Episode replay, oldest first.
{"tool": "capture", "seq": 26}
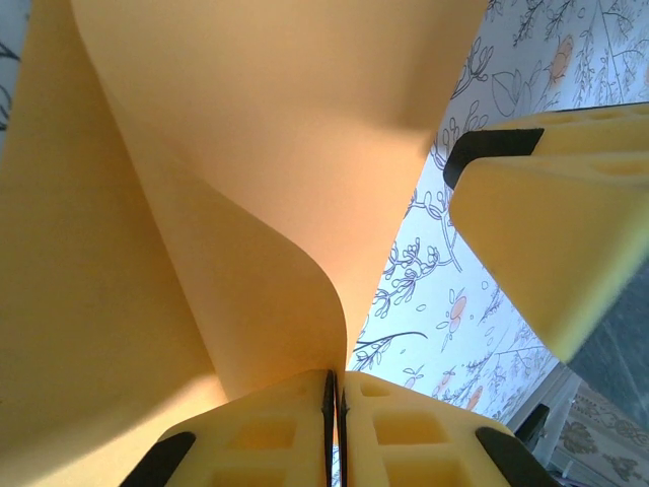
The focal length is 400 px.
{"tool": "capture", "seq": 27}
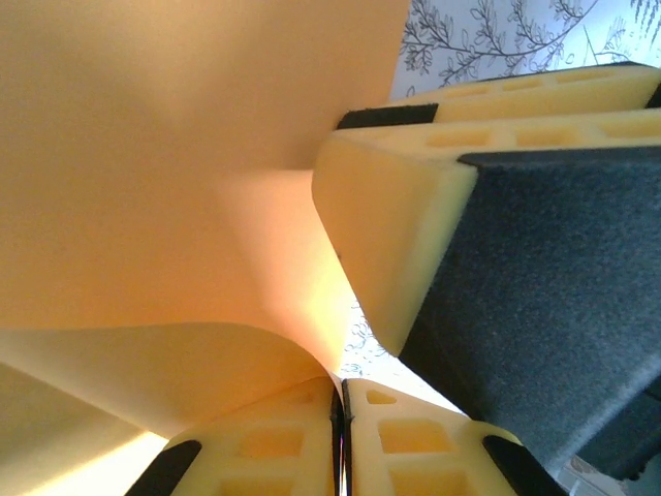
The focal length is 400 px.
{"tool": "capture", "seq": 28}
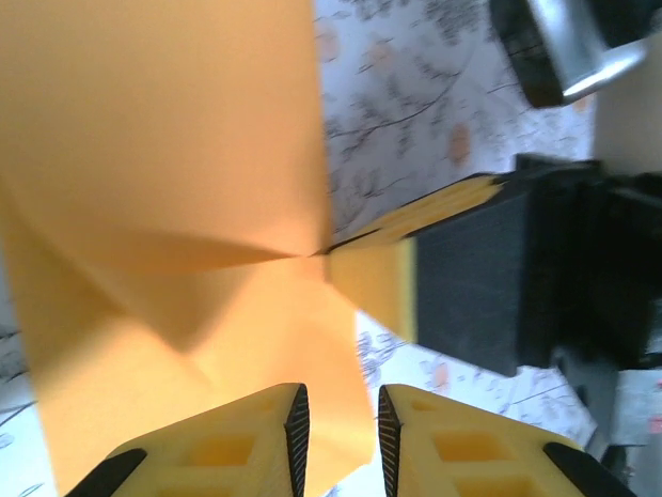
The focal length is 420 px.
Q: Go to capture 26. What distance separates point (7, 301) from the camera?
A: 62 mm
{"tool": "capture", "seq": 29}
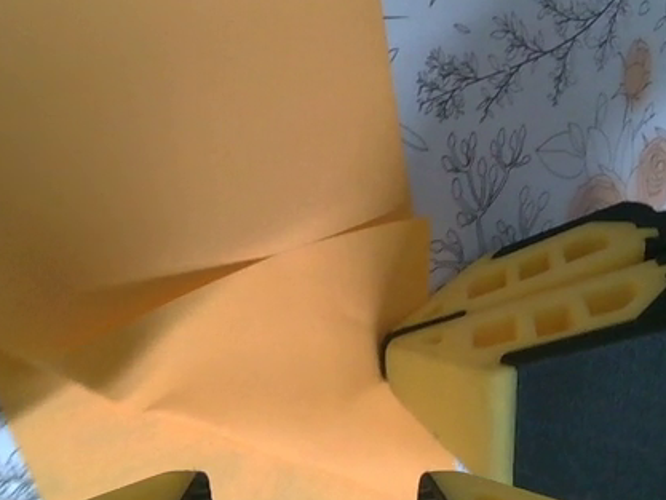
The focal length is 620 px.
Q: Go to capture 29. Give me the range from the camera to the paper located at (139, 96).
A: 112 mm
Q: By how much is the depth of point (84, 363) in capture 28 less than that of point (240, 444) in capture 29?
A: 25 mm
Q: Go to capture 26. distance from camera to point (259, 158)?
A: 85 mm
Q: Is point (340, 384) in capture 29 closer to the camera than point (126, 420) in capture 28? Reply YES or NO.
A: NO
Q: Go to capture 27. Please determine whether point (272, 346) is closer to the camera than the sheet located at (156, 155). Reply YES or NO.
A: NO
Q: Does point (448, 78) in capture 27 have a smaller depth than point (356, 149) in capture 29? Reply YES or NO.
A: YES
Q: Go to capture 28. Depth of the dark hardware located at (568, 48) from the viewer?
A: 112 mm
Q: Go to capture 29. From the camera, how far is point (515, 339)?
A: 129 mm
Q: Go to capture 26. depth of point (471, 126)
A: 139 mm
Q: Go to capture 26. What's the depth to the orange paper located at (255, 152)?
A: 84 mm
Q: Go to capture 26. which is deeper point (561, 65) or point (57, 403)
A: point (561, 65)
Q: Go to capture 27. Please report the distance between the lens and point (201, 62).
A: 68 mm
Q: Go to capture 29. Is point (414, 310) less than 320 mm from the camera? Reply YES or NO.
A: YES
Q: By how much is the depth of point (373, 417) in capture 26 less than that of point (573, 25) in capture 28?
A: 41 mm
